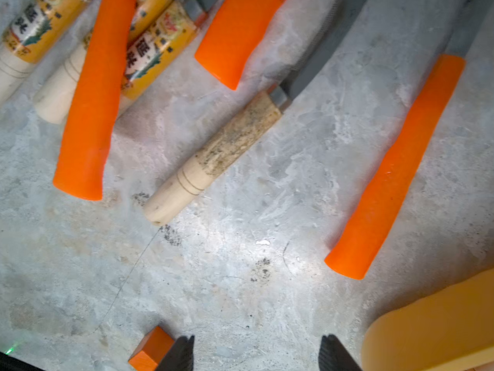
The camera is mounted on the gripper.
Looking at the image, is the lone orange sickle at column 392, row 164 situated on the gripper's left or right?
Right
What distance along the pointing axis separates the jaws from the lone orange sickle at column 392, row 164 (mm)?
~96 mm
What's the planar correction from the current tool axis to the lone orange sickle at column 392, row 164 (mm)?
Right: 88 mm / up: 33 mm
